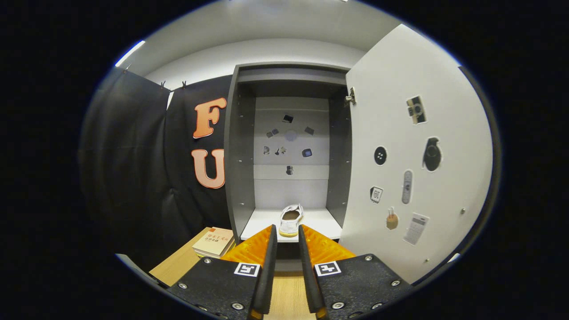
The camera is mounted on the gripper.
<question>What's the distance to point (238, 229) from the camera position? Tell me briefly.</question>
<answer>Around 38.8cm.</answer>
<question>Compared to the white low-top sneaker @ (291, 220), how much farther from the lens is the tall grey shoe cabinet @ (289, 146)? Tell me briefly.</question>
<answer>Depth difference is 20.5cm.</answer>
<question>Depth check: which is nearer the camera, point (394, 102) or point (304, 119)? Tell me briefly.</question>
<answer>Point (394, 102) is closer.</answer>
